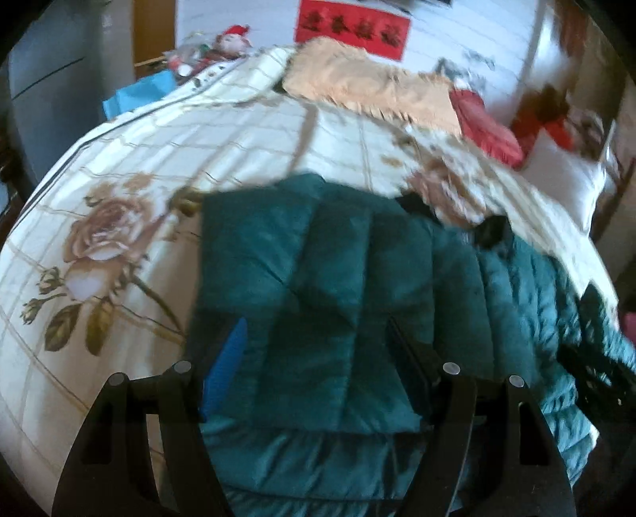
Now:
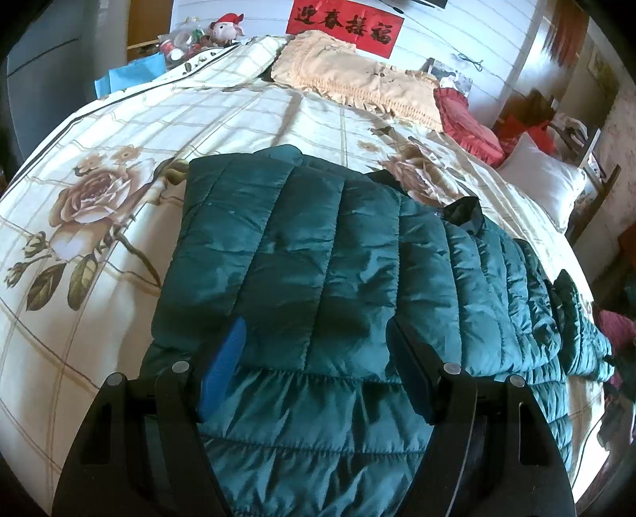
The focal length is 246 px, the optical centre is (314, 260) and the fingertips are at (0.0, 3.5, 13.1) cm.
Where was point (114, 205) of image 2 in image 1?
[127, 240]
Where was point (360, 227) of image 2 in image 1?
[392, 273]
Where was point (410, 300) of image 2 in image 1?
[446, 349]
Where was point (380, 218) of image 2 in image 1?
[413, 259]
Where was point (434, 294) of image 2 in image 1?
[471, 341]
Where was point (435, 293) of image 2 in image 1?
[471, 339]
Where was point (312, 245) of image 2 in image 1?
[342, 299]
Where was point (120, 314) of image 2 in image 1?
[141, 362]
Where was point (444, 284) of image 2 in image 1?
[480, 327]
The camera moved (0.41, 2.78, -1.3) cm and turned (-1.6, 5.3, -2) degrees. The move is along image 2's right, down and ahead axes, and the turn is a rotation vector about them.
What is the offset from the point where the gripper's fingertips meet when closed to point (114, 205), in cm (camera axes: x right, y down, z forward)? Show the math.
Match in image 1: (127, 240)
Lens distortion: too large to triangulate
Estimated depth ≈ 20.2 cm
Right of the camera ≈ -22.5 cm
Down from the camera ≈ -6.2 cm
From the fingertips = (right, down, depth) − fingertips = (-22.5, -6.2, 20.2) − (0.0, 3.5, 13.1) = (-22.5, -9.7, 7.1) cm
Would the fingertips close on that exact spot? no
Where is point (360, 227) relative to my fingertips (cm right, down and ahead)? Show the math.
Match in image 1: (392, 273)
Lens distortion: small
Corrected for the turn = (392, 273) rotated by (1.6, -5.3, 2) degrees = (367, 268)
Disparity in y = 268 − 227 = 41 px
Pixels from centre = 268 − 260 = 8 px
Depth = (focal length × move down − pixels from centre × move ahead) ÷ disparity = (246 × 2.78 − 8 × (-1.3)) ÷ 41 = (683.88 − (-10.4)) ÷ 41 = 694.28 ÷ 41 = 16.9 cm
Right of the camera = (x − centre x) × depth ÷ focal length = (360 − 314) × 16.9 ÷ 246 = 3.2 cm
Down from the camera = (y − centre y) × depth ÷ focal length = (227 − 260) × 16.9 ÷ 246 = -2.3 cm
From the fingertips = (right, down, depth) − fingertips = (3.2, -2.3, 16.9) − (0.0, 3.5, 13.1) = (3.2, -5.8, 3.8) cm
Would the fingertips close on that exact spot? no
